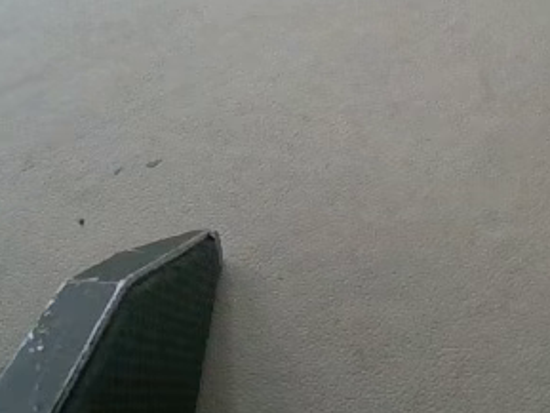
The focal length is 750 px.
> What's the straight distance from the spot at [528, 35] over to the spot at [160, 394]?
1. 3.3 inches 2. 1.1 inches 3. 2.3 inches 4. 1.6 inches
1. 3.3 inches
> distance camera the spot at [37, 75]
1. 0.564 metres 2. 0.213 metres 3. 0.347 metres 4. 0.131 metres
4. 0.131 metres
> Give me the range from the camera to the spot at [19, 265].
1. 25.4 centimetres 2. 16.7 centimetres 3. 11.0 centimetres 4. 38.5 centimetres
3. 11.0 centimetres
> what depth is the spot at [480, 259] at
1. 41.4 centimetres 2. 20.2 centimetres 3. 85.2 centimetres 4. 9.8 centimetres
4. 9.8 centimetres
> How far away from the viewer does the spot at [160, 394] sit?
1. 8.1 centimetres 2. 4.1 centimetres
1. 8.1 centimetres
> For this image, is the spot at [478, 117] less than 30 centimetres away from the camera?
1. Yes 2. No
1. Yes
